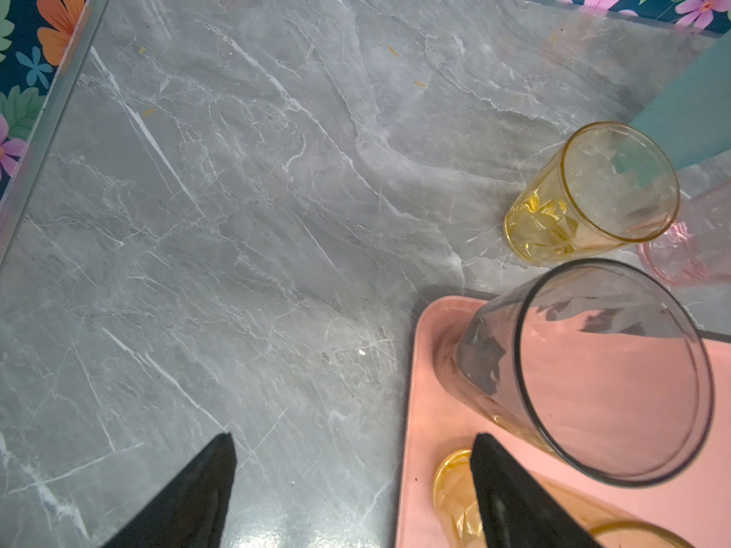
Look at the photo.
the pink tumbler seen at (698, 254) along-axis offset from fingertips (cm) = 16.5
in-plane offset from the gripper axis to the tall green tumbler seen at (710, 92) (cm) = right: 27.4, then up: 10.0
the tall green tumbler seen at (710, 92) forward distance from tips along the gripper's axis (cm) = 20.5
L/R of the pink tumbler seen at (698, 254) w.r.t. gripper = right
